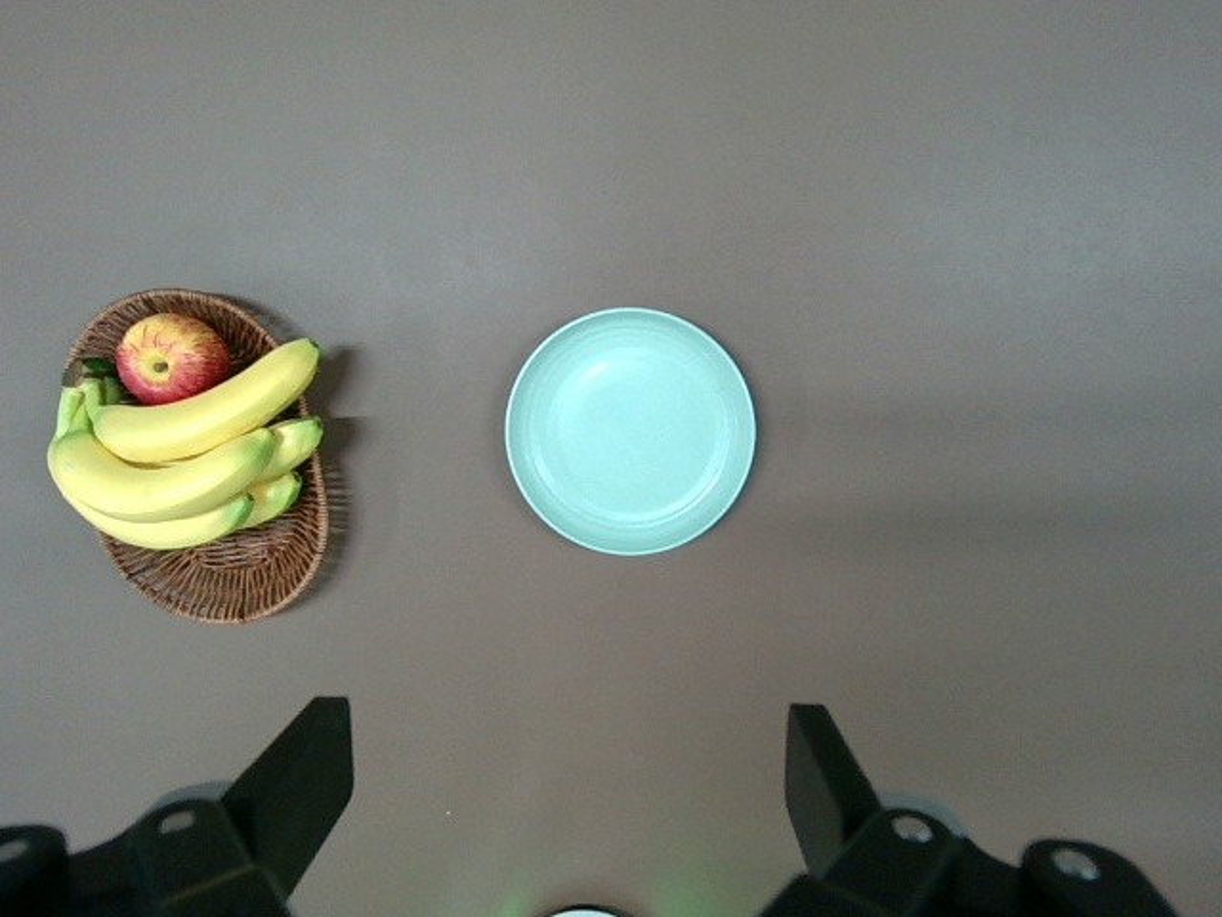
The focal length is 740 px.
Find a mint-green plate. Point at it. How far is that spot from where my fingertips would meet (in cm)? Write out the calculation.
Where the fingertips would meet: at (570, 746), depth: about 16.4 cm
Mint-green plate: at (631, 419), depth: about 60.7 cm
Forward = object depth - fingertip depth = 60.7 - 16.4 = 44.3 cm
Right of the fingertips: about 2.2 cm
Down from the fingertips: about -10.1 cm
Total distance = sqrt(forward^2 + right^2 + down^2) = sqrt(44.3^2 + 2.2^2 + (-10.1)^2) = 45.5 cm
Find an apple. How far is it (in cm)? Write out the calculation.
Position in the image: (172, 354)
Edge pixels: (155, 316), (187, 395)
Span in pixels = sqrt((187 - 155)^2 + (395 - 316)^2) = 85 px
Physical span: about 6.3 cm
Distance = focal length * physical span / span in pixels = 740 * 6.3 / 85 = 54.8 cm
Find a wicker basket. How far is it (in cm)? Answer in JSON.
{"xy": [239, 577], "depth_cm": 63.9}
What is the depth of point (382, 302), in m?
0.602
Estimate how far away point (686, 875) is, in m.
0.685
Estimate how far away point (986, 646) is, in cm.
63.1
